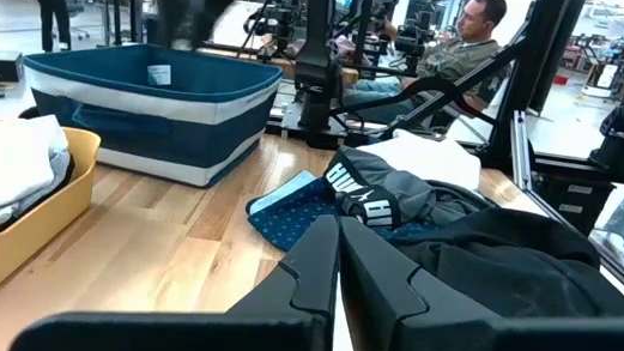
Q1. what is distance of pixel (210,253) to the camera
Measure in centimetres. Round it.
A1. About 40 cm.

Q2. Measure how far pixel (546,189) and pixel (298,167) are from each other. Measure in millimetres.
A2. About 523 mm, straight-line.

